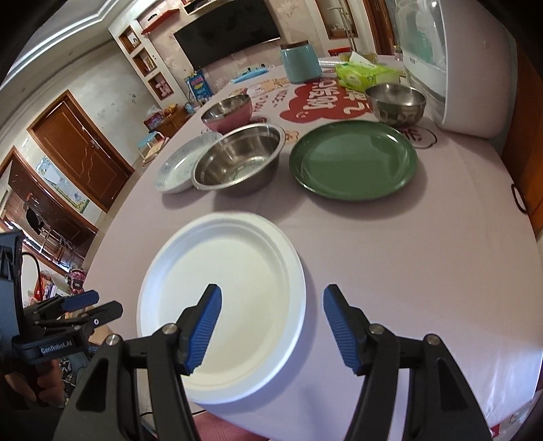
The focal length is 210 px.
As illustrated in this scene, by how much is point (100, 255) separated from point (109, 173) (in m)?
3.27

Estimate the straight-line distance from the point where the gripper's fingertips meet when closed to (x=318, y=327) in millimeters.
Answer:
73

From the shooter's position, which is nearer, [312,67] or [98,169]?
[312,67]

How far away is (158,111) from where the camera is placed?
6.730 feet

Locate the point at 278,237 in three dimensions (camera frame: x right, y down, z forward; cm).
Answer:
(0.6, 0.4, 21.0)

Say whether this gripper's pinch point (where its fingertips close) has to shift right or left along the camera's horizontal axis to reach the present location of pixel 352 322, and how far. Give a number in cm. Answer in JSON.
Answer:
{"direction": "right", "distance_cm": 3.2}

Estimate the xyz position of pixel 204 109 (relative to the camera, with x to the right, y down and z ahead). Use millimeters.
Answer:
(-268, -490, 679)

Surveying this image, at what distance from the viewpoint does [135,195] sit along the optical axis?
468 millimetres

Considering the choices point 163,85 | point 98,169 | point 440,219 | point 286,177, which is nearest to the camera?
point 440,219

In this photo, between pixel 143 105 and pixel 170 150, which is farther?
pixel 143 105

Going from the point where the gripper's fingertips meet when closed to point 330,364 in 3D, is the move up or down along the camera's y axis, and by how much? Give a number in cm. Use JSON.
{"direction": "down", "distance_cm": 7.5}

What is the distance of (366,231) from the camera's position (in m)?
0.20

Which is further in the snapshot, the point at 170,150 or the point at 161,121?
the point at 161,121

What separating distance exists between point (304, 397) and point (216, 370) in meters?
0.09

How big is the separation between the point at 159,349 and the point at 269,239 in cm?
16.3

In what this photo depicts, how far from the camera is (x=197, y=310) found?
0.291 feet

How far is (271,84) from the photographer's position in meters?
0.58

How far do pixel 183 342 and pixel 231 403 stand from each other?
5.81 inches

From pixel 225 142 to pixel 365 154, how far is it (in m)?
0.23

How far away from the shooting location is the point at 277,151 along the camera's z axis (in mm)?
243

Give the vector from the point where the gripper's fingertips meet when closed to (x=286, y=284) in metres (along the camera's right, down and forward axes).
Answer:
(0.012, 0.010, 0.054)

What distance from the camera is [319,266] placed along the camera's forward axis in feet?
0.66

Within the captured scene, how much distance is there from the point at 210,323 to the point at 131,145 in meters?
4.00

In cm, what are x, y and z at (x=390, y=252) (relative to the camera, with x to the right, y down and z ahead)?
(11.5, 1.9, 18.0)

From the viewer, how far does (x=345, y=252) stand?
0.20 metres

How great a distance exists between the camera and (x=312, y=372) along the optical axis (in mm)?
148

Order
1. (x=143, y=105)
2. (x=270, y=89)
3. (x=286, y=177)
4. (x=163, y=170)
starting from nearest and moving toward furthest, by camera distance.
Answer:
(x=286, y=177) < (x=163, y=170) < (x=270, y=89) < (x=143, y=105)
